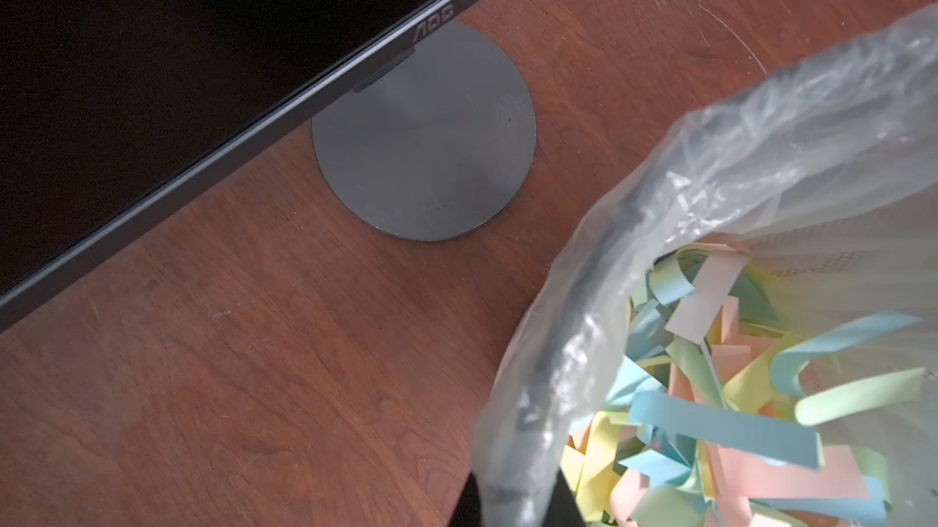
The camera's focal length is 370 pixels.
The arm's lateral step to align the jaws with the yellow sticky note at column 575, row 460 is 3 cm to the right.
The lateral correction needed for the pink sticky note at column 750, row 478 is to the right.
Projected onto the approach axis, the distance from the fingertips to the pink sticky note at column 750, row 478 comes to 4 cm.
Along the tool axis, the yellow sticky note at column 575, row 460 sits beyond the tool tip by 6 cm.
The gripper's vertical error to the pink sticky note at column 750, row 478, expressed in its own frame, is 7 cm down.
